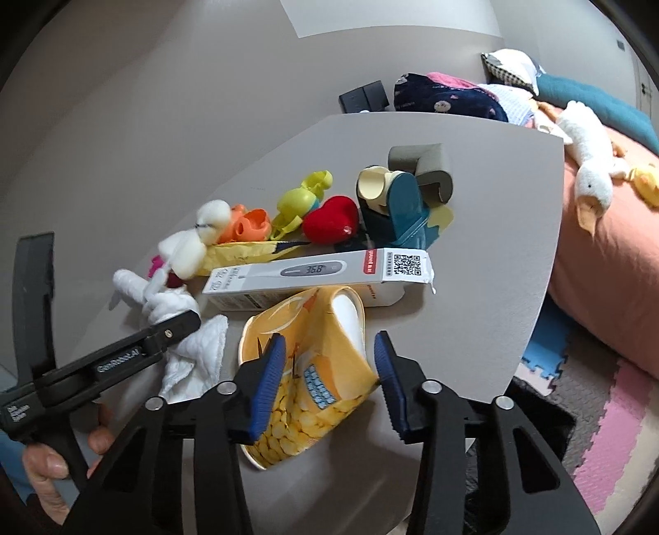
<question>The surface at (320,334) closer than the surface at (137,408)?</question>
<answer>yes</answer>
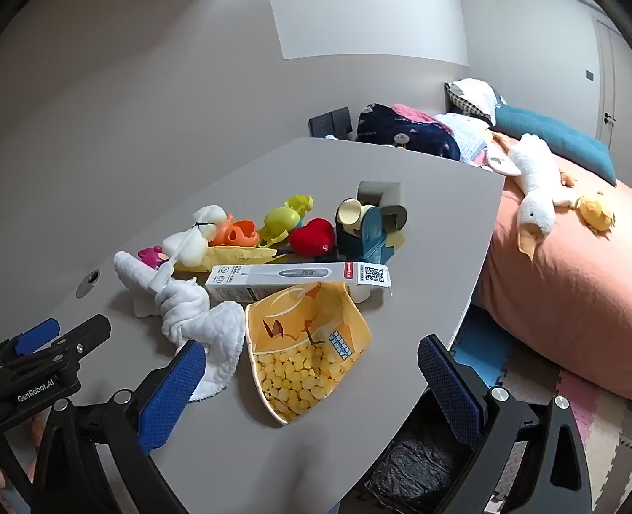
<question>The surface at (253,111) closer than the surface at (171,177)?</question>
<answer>no</answer>
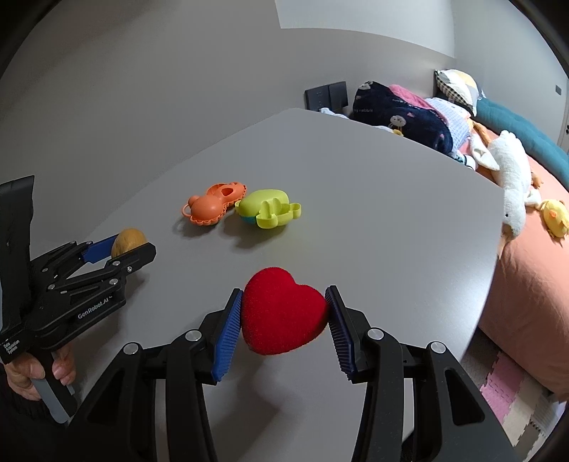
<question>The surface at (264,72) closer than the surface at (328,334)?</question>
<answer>no</answer>
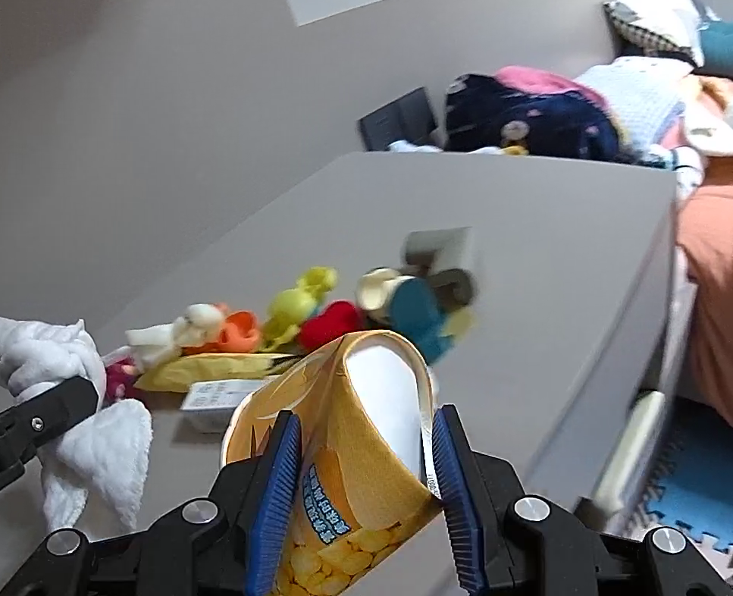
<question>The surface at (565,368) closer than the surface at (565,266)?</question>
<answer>yes</answer>
